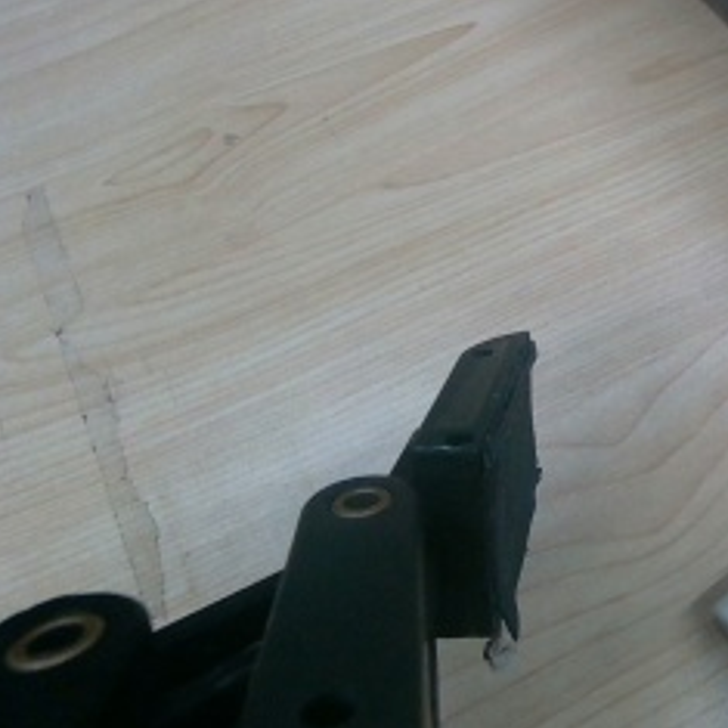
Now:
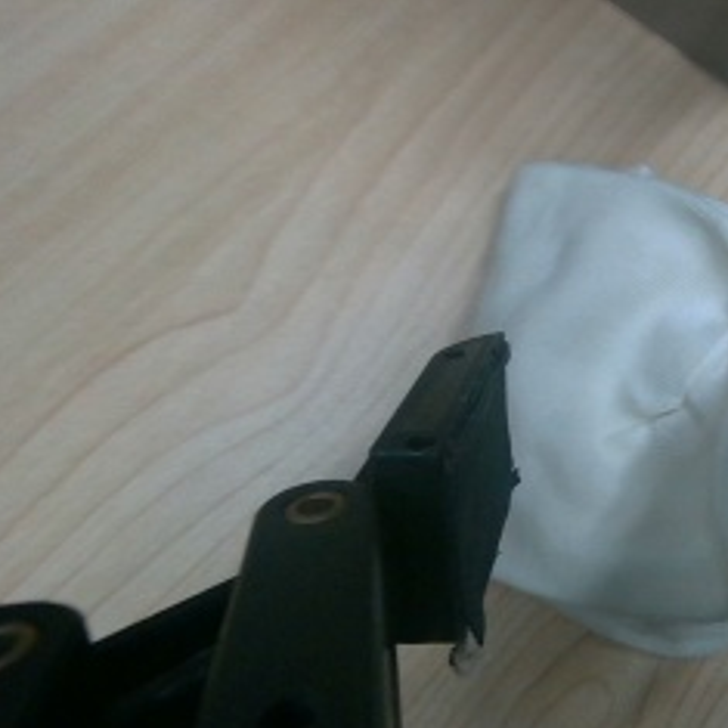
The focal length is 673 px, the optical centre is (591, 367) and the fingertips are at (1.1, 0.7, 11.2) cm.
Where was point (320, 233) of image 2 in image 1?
[702, 400]
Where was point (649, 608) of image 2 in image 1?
out of view
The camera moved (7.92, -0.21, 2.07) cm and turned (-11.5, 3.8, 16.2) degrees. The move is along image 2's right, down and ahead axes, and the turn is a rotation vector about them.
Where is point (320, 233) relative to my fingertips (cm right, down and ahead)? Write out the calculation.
Match in image 1: (702, 400)
Lens distortion: small
Corrected for the turn = (702, 400) rotated by (11.5, -3.8, -16.2) degrees = (644, 240)
Disparity in x = 644 − 320 = 324 px
Pixels from centre = 644 − 591 = 53 px
Depth = (focal length × move right − pixels from centre × move ahead) ÷ disparity = (673 × 7.92 − 53 × 2.07) ÷ 324 = (5330.16 − 109.71) ÷ 324 = 5220.45 ÷ 324 = 16.1 cm
Right of the camera = (x − centre x) × depth ÷ focal length = (320 − 591) × 16.1 ÷ 673 = -6.5 cm
Down from the camera = (y − centre y) × depth ÷ focal length = (233 − 367) × 16.1 ÷ 673 = -3.2 cm
Offset = (right, down, depth) − fingertips = (-6.5, -3.2, 16.1) − (1.1, 0.7, 11.2) = (-7.6, -3.9, 4.9) cm
Is that point where the fingertips would close? no
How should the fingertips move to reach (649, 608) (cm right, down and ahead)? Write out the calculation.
Match in image 1: out of view, so can't triangulate
Depth ≈ 12.1 cm
Right of the camera = (x − centre x) × depth ÷ focal length = (649 − 591) × 12.1 ÷ 673 = 1.0 cm
Down from the camera = (y − centre y) × depth ÷ focal length = (608 − 367) × 12.1 ÷ 673 = 4.3 cm
Offset = (right, down, depth) − fingertips = (1.0, 4.3, 12.1) − (1.1, 0.7, 11.2) = (-0.1, 3.6, 0.9) cm
Is that point where the fingertips would close? no
